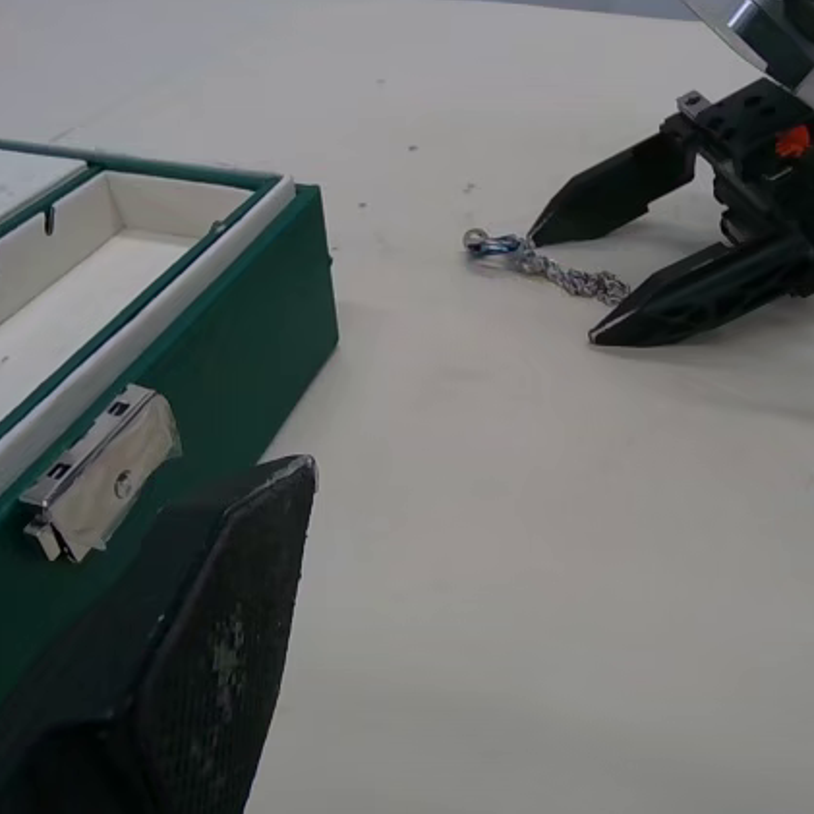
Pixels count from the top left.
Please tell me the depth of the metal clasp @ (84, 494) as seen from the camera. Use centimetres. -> 13.6 cm
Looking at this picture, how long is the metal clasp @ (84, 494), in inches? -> 1.4 in
